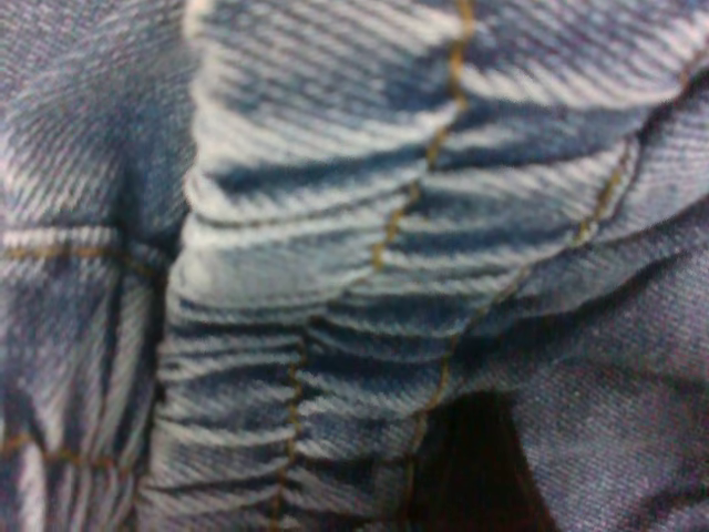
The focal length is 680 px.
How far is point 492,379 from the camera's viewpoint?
104 millimetres

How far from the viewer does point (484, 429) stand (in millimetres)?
104

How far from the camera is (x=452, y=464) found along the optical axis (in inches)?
3.69

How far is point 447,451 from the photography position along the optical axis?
0.334 ft

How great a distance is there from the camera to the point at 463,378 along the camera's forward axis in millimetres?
102
